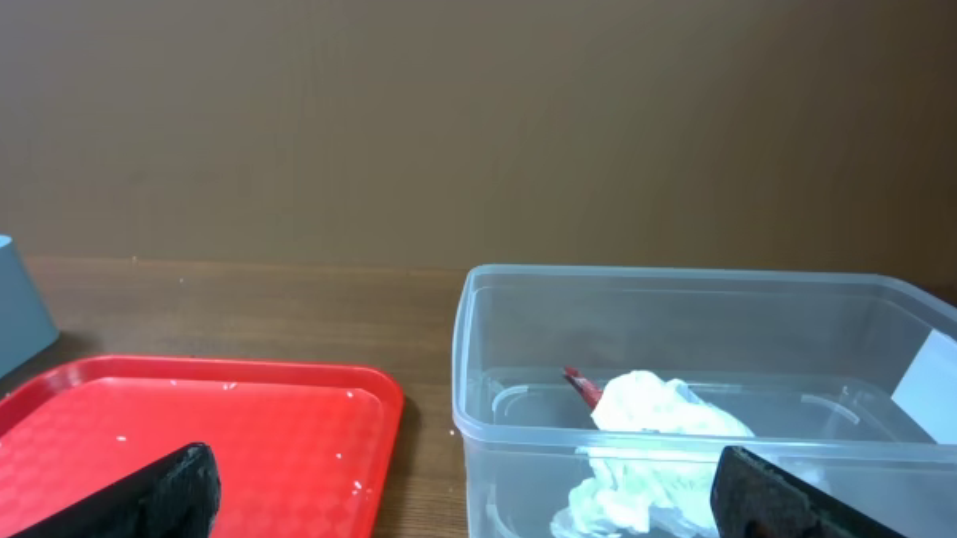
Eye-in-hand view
Along the tool's pointing axis, how far past the tip is the red tray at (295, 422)? (in cm) Just the number. Answer: 23.1
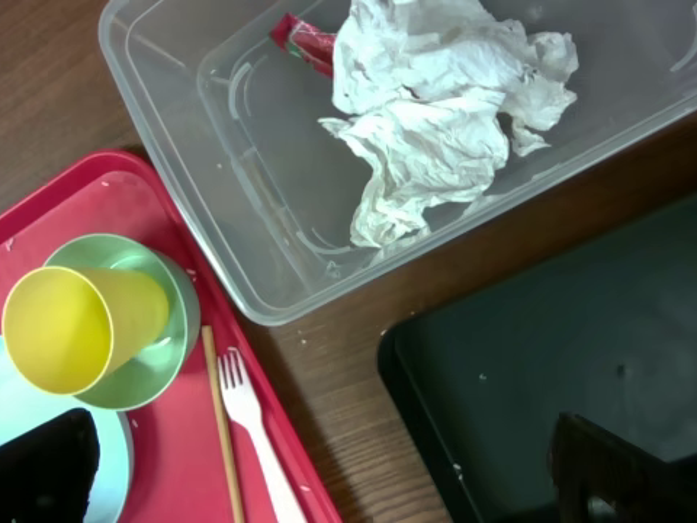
Along the tool's pointing axis, how far past the tip is the fork? (in cm) Just the number. Answer: 19.4
